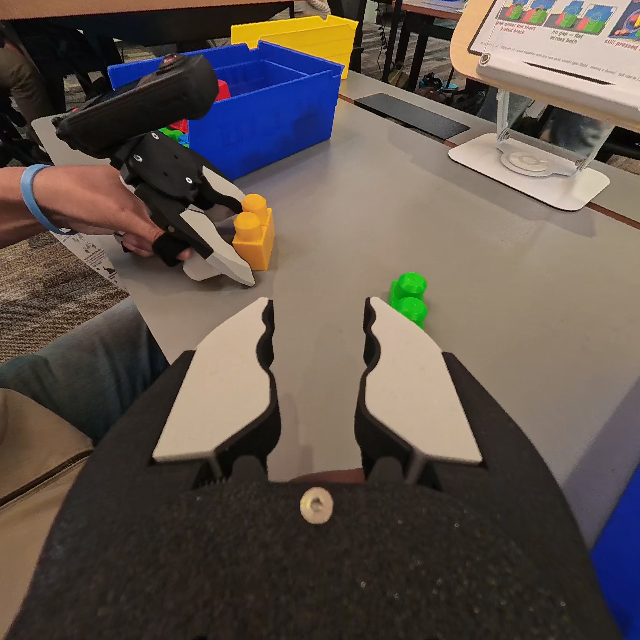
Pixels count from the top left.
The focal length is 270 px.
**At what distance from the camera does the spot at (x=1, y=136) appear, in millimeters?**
The depth is 1503 mm.

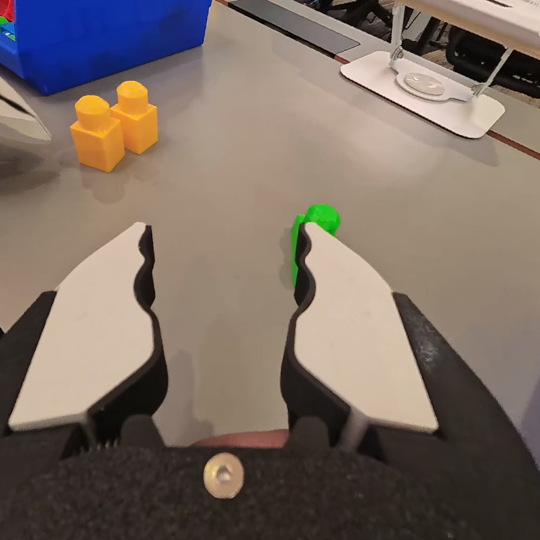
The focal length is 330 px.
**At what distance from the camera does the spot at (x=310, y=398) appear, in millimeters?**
The depth is 73 mm.

